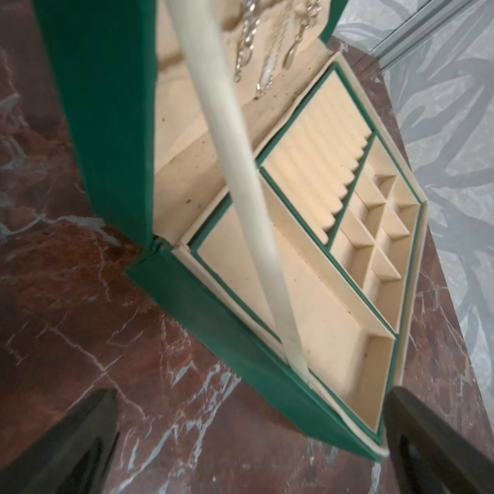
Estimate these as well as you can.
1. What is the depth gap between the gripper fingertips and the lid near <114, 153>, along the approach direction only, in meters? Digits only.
0.017
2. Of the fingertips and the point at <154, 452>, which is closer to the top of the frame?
the fingertips
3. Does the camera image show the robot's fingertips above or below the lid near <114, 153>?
below
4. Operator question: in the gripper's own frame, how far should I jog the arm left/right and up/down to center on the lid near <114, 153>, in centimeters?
left by 3.7 / up by 7.5
